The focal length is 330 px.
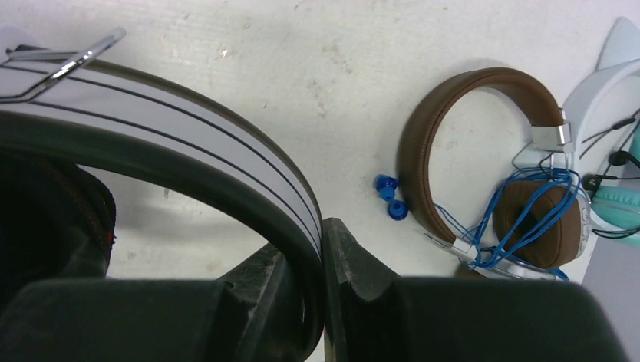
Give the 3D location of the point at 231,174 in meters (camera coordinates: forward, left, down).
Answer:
(0.081, 0.022, -0.002)

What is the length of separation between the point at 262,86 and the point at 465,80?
5.81 inches

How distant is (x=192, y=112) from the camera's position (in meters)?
0.09

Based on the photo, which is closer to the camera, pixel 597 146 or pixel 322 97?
pixel 322 97

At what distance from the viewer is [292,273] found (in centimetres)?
9.0

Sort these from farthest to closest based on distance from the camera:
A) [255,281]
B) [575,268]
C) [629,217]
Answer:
1. [575,268]
2. [629,217]
3. [255,281]

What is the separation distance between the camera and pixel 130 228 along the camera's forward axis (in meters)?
0.23

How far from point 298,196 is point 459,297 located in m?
0.07

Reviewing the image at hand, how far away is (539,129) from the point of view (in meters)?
0.29

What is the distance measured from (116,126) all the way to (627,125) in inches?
18.46

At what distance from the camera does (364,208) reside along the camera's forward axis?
0.28m

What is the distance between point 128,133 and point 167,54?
163mm

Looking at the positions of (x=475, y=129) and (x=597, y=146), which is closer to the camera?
(x=475, y=129)

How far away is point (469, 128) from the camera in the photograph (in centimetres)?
29.2

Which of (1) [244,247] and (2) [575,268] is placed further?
(2) [575,268]

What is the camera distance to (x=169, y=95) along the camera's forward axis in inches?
3.33

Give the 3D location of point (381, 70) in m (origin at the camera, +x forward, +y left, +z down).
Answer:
(0.254, -0.047, -0.084)

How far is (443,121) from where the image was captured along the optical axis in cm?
28.2

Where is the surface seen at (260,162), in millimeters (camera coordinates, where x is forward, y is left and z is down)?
(94, 17, -5)

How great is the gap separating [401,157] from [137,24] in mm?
202

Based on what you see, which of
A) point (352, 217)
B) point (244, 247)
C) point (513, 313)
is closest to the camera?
point (513, 313)

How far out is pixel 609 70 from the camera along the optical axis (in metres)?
0.30

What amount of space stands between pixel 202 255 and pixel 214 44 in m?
0.15
